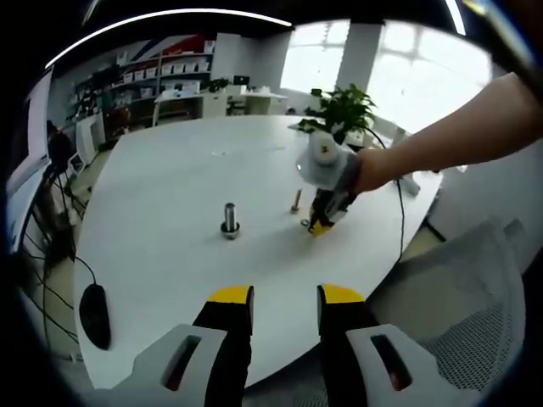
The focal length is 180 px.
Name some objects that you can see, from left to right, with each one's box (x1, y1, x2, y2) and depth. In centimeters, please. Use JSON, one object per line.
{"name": "white desk", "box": [76, 116, 441, 388], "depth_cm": 33.0}
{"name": "white desk", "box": [152, 91, 288, 126], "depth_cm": 322.4}
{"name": "green potted plant", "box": [203, 78, 231, 93], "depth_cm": 253.2}
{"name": "silver metal bolt", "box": [224, 203, 237, 232], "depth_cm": 28.1}
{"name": "black computer monitor", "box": [233, 75, 249, 86], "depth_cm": 291.6}
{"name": "green potted plant", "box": [297, 84, 376, 144], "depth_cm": 83.8}

